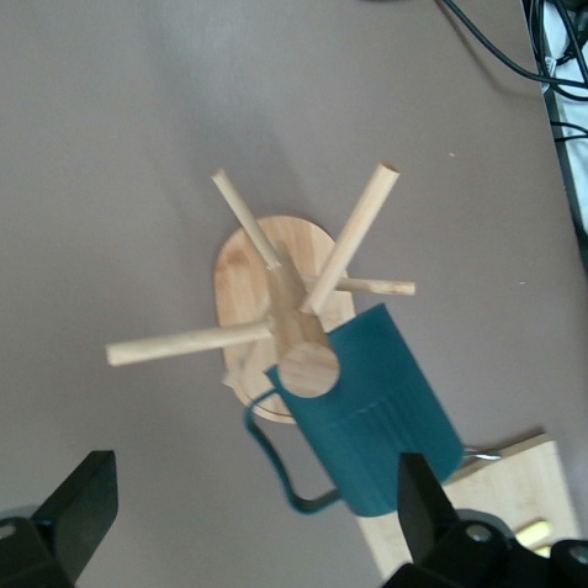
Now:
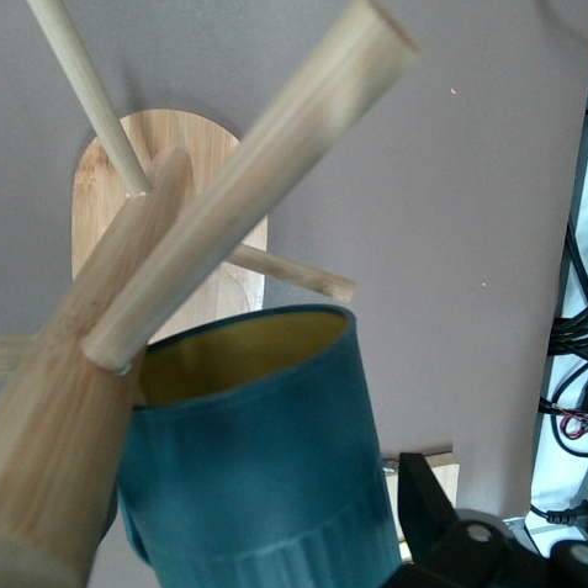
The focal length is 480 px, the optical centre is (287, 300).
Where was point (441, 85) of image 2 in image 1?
[443, 153]
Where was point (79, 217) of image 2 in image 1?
[221, 301]
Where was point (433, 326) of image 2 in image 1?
[492, 325]
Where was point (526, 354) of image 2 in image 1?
[579, 332]
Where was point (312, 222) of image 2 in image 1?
[377, 268]
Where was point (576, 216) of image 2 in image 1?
[579, 214]
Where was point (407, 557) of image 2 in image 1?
[524, 515]
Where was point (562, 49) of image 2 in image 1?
[520, 108]
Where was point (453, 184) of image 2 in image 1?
[472, 216]
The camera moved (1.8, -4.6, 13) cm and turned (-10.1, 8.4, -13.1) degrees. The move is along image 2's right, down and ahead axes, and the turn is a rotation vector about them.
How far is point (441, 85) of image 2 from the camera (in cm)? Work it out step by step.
Match in image 1: (443, 153)
Lens distortion: small
Without the rotation = (443, 153) rotated by (10.1, -8.4, 13.1) degrees = (415, 97)
Disparity in x = 415 - 441 = -26 px
Pixels from centre = 415 - 287 = 128 px
Depth = (focal length * move right - pixels from centre * move ahead) / disparity = (480 * 1.8 - 128 * 13) / (-26) = (864 - 1664) / (-26) = -800 / (-26) = 30.8 cm
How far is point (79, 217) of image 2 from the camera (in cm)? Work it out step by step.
Match in image 1: (221, 301)
Lens distortion: small
Without the rotation = (221, 301) rotated by (10.1, -8.4, 13.1) degrees = (157, 191)
Disparity in x = 157 - 79 = 78 px
Pixels from centre = 157 - 287 = -130 px
Depth = (focal length * move right - pixels from centre * move ahead) / disparity = (480 * 1.8 - (-130) * 13) / 78 = (864 - (-1690)) / 78 = 2554 / 78 = 32.7 cm
